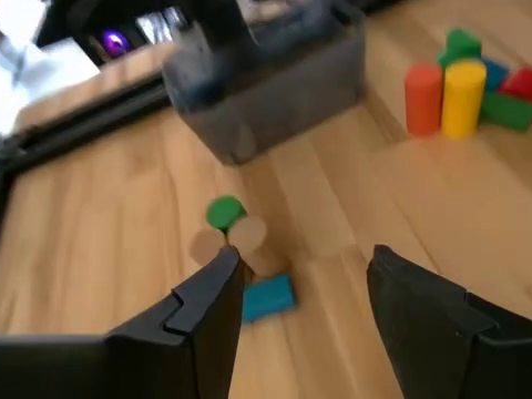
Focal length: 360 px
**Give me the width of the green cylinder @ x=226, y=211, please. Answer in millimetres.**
30 mm

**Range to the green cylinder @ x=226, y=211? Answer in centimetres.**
29.8 cm

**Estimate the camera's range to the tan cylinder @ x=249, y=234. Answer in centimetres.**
27.7 cm

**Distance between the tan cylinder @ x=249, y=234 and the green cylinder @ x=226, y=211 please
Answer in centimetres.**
3.4 cm

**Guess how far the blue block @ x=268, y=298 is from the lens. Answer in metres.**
0.277 m

